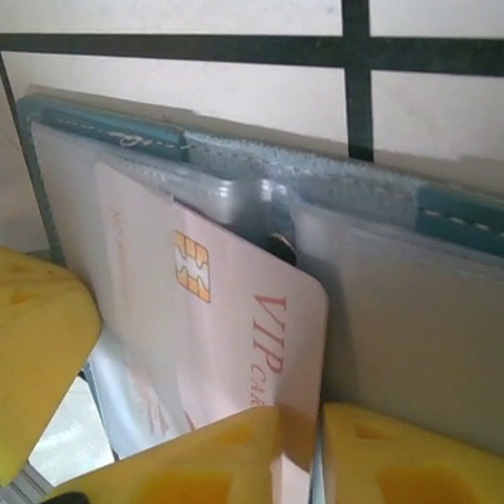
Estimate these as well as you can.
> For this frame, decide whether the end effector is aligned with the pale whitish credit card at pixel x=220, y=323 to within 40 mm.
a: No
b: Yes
b
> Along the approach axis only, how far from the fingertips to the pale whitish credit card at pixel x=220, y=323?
10 mm
